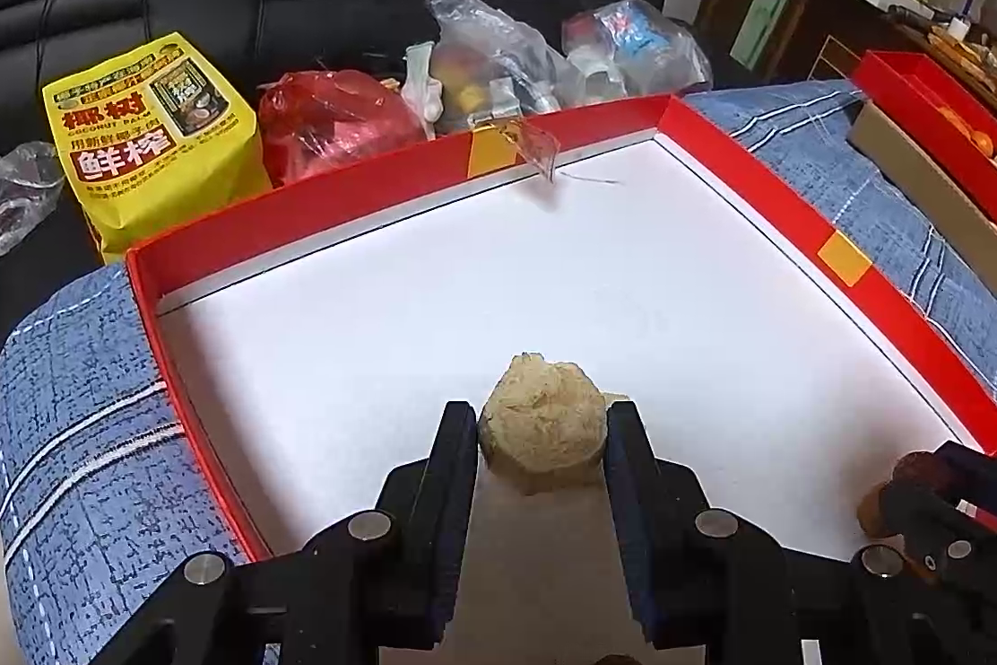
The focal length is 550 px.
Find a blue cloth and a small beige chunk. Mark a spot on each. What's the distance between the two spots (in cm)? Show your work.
Blue cloth: at (99, 487), depth ≈ 10.1 cm
Small beige chunk: at (542, 422), depth ≈ 10.8 cm
Difference in the image plane ≈ 11.3 cm
Depth difference = 10.8 − 10.1 = 0.7 cm
Distance = √(difference in the image plane² + depth difference²) = √(11.3² + 0.7²) = 11.3 cm
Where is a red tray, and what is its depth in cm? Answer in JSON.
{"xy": [906, 86], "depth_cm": 36.8}
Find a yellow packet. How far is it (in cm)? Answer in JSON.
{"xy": [154, 138], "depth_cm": 50.5}
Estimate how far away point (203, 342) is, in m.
0.139
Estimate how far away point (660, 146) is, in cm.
28.2
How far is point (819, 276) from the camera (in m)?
0.246
